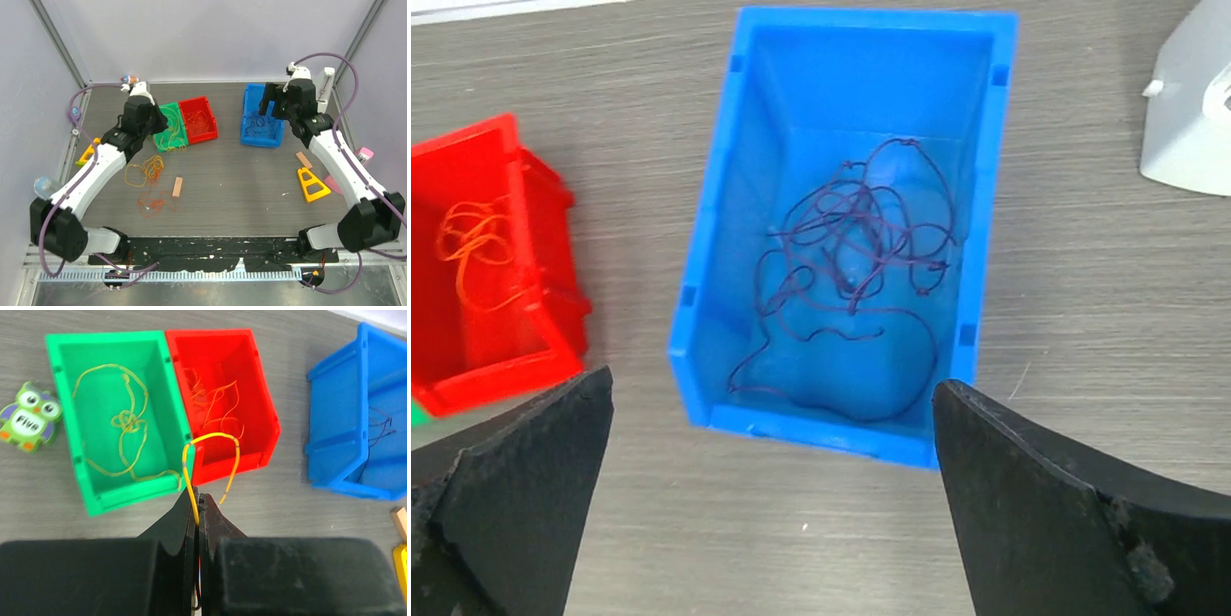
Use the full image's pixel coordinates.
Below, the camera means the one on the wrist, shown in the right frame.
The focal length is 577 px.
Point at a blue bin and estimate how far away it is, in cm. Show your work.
Position in the image: (715, 266)
Opposite edges: (702, 197), (989, 245)
Span in pixels = √((989 - 702)² + (245 - 197)²) = 291 px
Physical span ≈ 14.8 cm
Depth = focal length × physical span / span in pixels = 577 × 14.8 / 291 = 29.3 cm
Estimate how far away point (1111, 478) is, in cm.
8.1
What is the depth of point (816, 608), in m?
0.361
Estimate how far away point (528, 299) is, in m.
0.352
